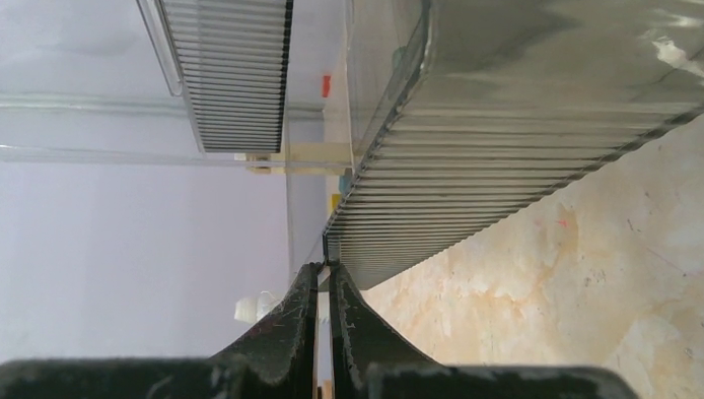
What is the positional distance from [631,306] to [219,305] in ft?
2.596

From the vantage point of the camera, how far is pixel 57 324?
0.772 metres

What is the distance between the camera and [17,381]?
31 millimetres

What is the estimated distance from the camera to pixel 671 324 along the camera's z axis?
130 millimetres

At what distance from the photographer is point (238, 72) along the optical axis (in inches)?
8.05

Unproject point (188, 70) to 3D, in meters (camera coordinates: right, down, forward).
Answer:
(-0.076, -0.059, 0.201)

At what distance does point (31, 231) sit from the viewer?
812 millimetres

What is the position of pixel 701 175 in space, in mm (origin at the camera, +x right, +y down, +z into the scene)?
(97, -7, 123)

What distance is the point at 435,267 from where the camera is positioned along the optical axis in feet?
1.023

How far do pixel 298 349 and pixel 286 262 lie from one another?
82.3 cm

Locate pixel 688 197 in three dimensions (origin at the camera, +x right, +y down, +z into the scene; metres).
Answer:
(0.096, 0.000, 0.126)

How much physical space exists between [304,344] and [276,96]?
169 millimetres

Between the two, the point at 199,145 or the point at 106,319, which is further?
the point at 106,319

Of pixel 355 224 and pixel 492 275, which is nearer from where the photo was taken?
pixel 355 224

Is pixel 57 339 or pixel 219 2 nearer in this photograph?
pixel 219 2

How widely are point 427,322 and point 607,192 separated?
0.196 m

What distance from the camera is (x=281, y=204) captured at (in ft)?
3.014

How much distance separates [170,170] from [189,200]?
77 millimetres

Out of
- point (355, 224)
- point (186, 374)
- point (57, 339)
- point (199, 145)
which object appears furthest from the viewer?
point (57, 339)

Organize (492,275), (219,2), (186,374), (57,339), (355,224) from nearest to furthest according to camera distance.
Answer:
(186,374) < (355,224) < (219,2) < (492,275) < (57,339)

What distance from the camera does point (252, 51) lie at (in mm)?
191

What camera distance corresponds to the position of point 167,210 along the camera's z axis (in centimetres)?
87.1

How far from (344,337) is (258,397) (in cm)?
4.6
